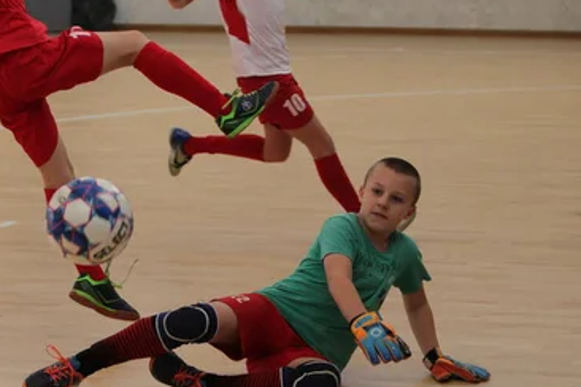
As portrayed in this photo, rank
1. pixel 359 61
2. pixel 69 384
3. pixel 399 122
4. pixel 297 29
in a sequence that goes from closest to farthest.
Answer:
pixel 69 384
pixel 399 122
pixel 359 61
pixel 297 29

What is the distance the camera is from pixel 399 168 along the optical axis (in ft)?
26.4

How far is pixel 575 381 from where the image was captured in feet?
27.2

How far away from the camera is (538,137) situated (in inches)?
692

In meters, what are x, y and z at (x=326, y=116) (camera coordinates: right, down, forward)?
(0.24, -0.51, 19.72)

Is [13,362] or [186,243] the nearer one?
[13,362]

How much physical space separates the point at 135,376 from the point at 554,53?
19.1m

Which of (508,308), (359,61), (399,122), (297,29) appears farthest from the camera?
(297,29)

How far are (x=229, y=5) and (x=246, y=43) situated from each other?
0.88 feet

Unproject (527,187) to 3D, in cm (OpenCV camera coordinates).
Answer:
(116, -3, 1447)

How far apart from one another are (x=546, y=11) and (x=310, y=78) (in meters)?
6.84

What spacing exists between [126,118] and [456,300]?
1007cm

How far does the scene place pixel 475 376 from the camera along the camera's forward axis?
8.34m

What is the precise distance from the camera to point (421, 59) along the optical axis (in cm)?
2683

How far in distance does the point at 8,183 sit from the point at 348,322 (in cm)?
769

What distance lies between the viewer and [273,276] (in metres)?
11.1

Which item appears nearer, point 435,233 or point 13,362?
point 13,362

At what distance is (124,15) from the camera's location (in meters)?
33.8

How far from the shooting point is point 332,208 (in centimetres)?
1377

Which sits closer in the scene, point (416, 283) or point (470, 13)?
point (416, 283)

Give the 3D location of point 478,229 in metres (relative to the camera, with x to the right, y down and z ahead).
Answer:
(0.80, 0.15, 12.63)

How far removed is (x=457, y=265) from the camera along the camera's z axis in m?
11.3

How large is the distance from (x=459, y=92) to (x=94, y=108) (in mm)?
2725
